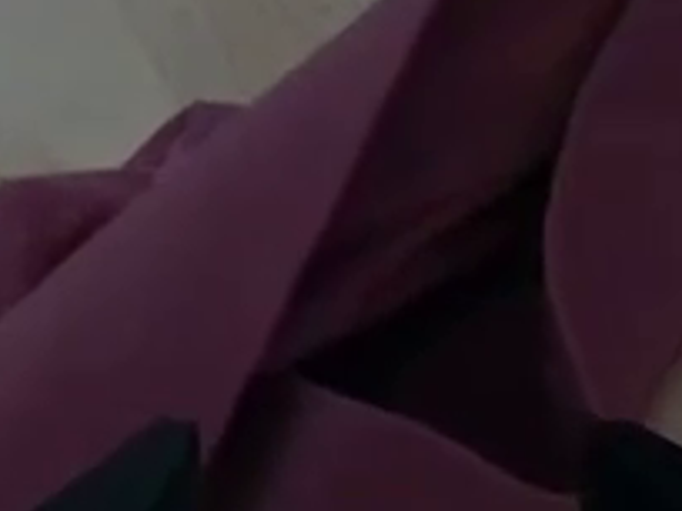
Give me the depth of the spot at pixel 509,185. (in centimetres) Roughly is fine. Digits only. 17
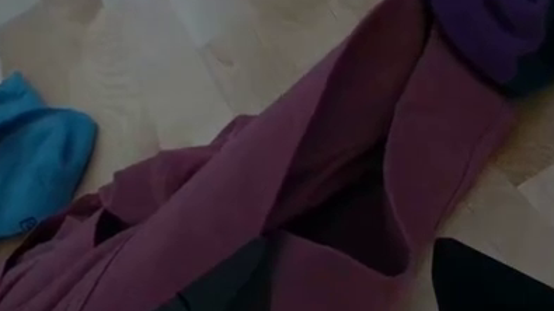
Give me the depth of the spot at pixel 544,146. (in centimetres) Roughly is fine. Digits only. 19
